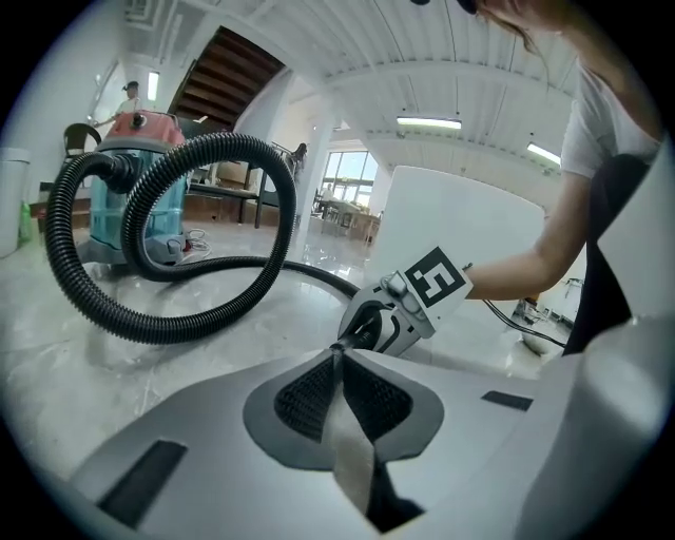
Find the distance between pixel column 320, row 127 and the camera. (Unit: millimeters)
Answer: 2280
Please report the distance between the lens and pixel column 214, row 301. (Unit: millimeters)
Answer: 299
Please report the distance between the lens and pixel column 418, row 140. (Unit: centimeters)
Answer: 277.7
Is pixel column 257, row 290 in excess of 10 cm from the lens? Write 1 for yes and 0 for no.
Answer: 1
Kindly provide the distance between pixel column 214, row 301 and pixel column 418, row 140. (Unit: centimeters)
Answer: 447.6
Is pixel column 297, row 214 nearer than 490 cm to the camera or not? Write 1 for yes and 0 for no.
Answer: 1
